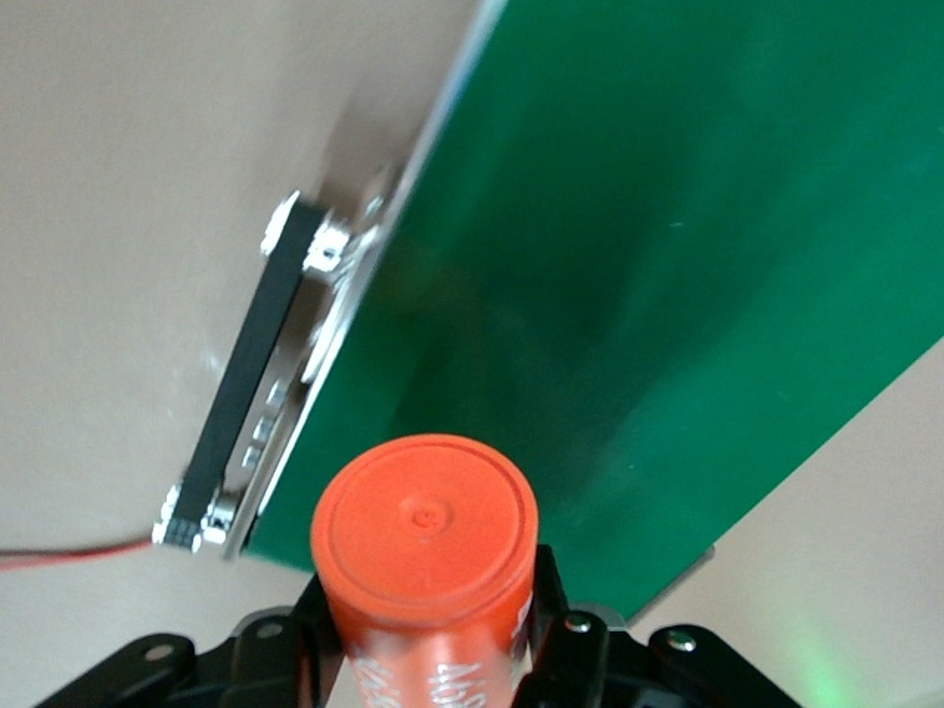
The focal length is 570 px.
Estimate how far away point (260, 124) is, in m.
0.181
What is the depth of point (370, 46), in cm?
17.1
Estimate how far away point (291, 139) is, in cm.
18.4
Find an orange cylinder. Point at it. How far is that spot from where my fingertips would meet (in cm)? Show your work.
Where the fingertips would meet: at (440, 576), depth ≈ 16.4 cm
Orange cylinder: at (424, 527), depth ≈ 11.3 cm
Ahead = object depth − fingertip depth = 11.3 − 16.4 = -5.1 cm
Right of the fingertips ≈ 0.0 cm
Down from the fingertips ≈ -2.9 cm
Distance = √(ahead² + right² + down²) = √((-5.1)² + 0.0² + (-2.9)²) = 5.9 cm
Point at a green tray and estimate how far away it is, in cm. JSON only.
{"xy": [664, 261], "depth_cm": 14.0}
